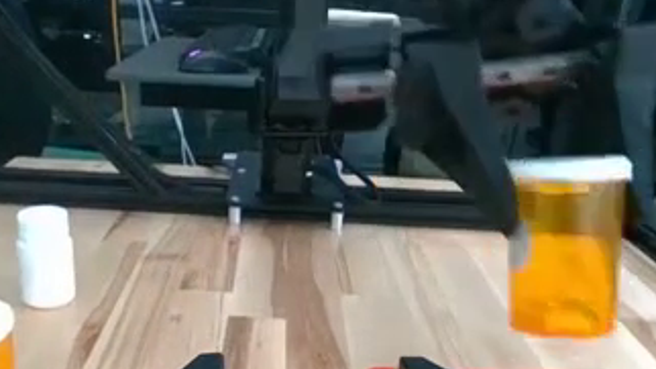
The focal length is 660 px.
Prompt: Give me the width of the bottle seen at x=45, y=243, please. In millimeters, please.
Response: ~38 mm

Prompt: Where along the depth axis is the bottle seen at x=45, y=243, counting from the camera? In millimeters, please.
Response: ~483 mm

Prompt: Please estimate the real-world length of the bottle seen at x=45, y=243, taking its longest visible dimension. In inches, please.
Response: ~3 in

